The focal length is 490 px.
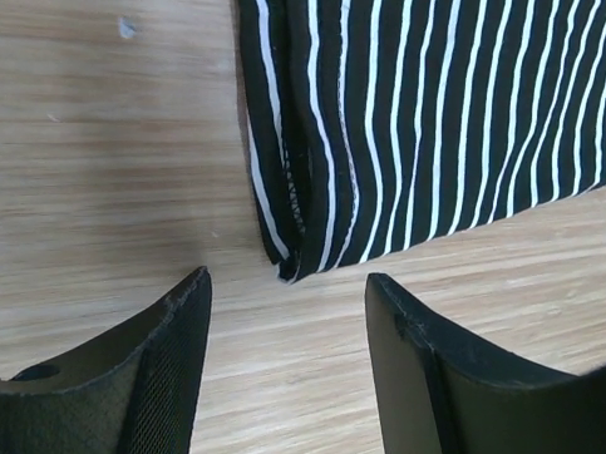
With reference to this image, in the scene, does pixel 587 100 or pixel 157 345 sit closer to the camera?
pixel 157 345

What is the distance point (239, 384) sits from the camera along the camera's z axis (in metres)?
0.177

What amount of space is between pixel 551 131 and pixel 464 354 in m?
0.134

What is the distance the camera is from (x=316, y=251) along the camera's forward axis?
0.522 ft

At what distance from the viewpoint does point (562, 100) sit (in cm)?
18.1

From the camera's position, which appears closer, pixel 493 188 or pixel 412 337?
pixel 412 337

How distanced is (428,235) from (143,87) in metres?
0.111

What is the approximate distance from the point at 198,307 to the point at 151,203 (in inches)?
1.26

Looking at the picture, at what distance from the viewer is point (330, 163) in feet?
0.485

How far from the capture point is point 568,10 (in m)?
0.165

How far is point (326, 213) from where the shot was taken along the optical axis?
15.4cm

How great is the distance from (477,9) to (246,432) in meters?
0.168

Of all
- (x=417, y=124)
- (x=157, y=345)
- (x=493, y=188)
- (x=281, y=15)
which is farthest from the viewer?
(x=493, y=188)

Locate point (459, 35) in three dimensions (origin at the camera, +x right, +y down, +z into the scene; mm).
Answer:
(49, -59, 152)

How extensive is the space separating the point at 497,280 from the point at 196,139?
0.477 feet

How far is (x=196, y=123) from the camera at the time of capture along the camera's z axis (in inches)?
5.16

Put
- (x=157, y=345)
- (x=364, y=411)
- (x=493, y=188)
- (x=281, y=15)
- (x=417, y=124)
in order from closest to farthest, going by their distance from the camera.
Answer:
(x=157, y=345)
(x=281, y=15)
(x=417, y=124)
(x=493, y=188)
(x=364, y=411)

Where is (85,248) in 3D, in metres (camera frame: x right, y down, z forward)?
(-0.059, 0.006, 0.133)

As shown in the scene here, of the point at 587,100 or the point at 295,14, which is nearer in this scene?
the point at 295,14

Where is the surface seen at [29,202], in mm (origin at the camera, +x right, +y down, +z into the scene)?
(-68, -6, 122)

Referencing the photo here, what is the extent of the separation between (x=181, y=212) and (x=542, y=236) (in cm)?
15.6

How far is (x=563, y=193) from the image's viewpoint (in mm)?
203

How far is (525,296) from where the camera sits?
22.6 centimetres
